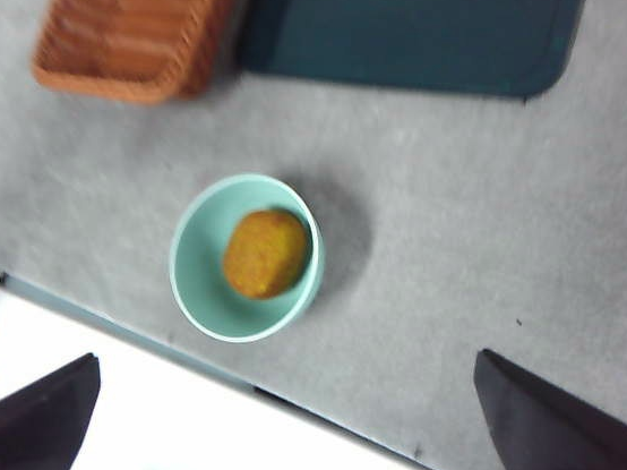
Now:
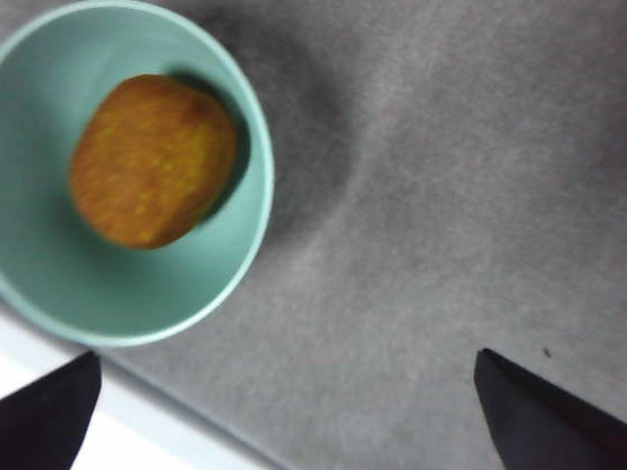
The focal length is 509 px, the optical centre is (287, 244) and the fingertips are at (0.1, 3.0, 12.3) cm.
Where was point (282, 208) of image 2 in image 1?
[338, 268]
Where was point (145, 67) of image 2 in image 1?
[257, 209]
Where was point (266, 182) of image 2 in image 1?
[321, 253]
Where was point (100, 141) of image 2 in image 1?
[236, 243]
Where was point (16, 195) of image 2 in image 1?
[198, 280]
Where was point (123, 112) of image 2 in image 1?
[247, 227]
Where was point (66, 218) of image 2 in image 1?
[220, 292]
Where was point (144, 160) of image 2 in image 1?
[257, 246]
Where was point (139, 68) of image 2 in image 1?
[254, 210]
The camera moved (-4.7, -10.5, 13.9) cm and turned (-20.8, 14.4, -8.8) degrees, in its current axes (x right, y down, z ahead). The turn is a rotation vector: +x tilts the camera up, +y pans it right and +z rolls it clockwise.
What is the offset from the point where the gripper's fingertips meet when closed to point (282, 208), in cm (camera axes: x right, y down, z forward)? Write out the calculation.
Match in image 1: (338, 268)
Lens distortion: small
Corrected for the turn = (338, 268) rotated by (20.8, -14.4, 8.8) degrees = (218, 75)
Parallax in y = 75 - 208 = -133 px
Pixels from centre = 75 - 244 = -169 px
Depth = (focal length · move down - pixels from centre · move ahead) / parallax = (509 · (-10.5) - (-169) · 13.9) / (-133) = (-5344.5 - (-2349.1)) / (-133) = -2995.4 / (-133) = 22.5 cm
Right of the camera = (x - centre x) · depth / focal length = (282 - 287) · 22.5 / 509 = -0.2 cm
Down from the camera = (y - centre y) · depth / focal length = (208 - 244) · 22.5 / 509 = -1.6 cm
From the fingertips = (right, down, depth) - fingertips = (-0.2, -1.6, 22.5) - (0.1, 3.0, 12.3) = (-0.3, -4.6, 10.2) cm
Between the fingers? no
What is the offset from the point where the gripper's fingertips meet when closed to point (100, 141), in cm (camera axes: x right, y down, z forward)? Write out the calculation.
Match in image 1: (236, 243)
Lens distortion: small
Corrected for the turn = (236, 243) rotated by (20.8, -14.4, 8.8) degrees = (107, 23)
Parallax in y = 23 - 141 = -118 px
Pixels from centre = 23 - 244 = -221 px
Depth = (focal length · move down - pixels from centre · move ahead) / parallax = (509 · (-10.5) - (-221) · 13.9) / (-118) = (-5344.5 - (-3071.9)) / (-118) = -2272.6 / (-118) = 19.3 cm
Right of the camera = (x - centre x) · depth / focal length = (100 - 287) · 19.3 / 509 = -7.1 cm
Down from the camera = (y - centre y) · depth / focal length = (141 - 244) · 19.3 / 509 = -3.9 cm
From the fingertips = (right, down, depth) - fingertips = (-7.1, -3.9, 19.3) - (0.1, 3.0, 12.3) = (-7.2, -6.9, 7.0) cm
Between the fingers? no
